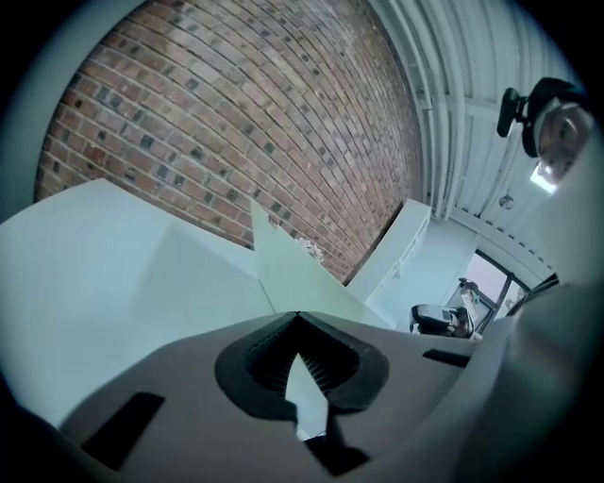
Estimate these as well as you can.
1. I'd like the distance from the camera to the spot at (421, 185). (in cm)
157.7 centimetres
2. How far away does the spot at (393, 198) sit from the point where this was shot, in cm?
121.6 centimetres
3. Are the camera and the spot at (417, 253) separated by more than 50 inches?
yes
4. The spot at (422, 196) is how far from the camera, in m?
1.810 metres
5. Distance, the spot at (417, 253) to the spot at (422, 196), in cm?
92.9 centimetres
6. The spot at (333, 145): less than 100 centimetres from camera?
yes
